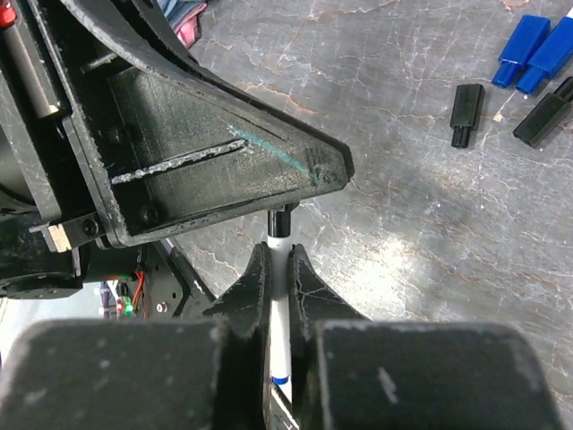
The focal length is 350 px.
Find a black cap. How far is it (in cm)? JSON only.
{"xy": [553, 107], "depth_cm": 16.3}
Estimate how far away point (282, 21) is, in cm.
28.4
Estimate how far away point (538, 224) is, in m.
0.17
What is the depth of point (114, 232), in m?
0.12
